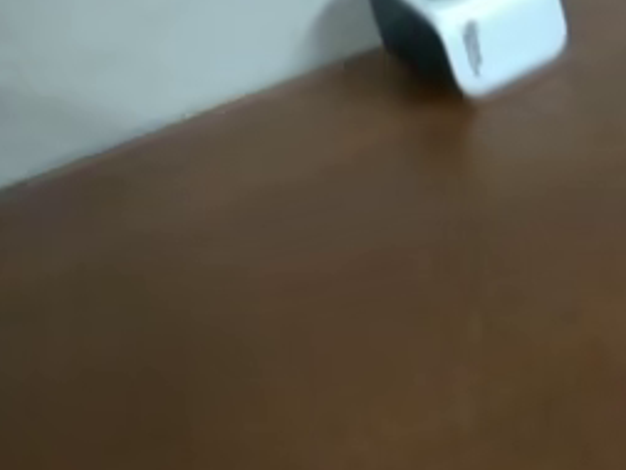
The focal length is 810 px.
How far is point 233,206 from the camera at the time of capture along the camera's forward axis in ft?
1.65

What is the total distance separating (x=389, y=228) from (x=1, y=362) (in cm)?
22.4

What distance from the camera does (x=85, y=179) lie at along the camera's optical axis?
0.60 metres

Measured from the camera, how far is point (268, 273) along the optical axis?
437 mm

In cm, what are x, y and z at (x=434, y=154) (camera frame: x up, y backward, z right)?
(4.9, -49.0, 7.3)

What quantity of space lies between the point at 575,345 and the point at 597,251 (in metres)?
0.06

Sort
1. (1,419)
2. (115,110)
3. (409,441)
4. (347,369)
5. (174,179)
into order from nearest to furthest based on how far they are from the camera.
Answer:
(409,441) → (347,369) → (1,419) → (174,179) → (115,110)

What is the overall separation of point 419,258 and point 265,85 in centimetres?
28.1

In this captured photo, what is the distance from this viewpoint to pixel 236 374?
381 millimetres

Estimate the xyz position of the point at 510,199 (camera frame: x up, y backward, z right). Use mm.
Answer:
(20, -434, 105)

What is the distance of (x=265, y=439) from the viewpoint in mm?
343

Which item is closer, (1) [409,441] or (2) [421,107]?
(1) [409,441]

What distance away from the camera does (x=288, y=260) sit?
1.450 feet

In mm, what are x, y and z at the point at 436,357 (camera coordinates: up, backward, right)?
(-52, -356, 53)

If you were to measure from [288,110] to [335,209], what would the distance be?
0.15m

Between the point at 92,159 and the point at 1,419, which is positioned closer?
the point at 1,419

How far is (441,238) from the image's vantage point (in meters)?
0.42

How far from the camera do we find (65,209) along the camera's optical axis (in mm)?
568

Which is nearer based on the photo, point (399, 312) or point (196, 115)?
point (399, 312)

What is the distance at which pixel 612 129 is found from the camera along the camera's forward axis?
1.511 feet

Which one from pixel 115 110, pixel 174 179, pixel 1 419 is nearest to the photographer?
pixel 1 419

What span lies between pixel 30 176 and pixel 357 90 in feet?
0.88

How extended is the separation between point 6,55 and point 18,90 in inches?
1.12
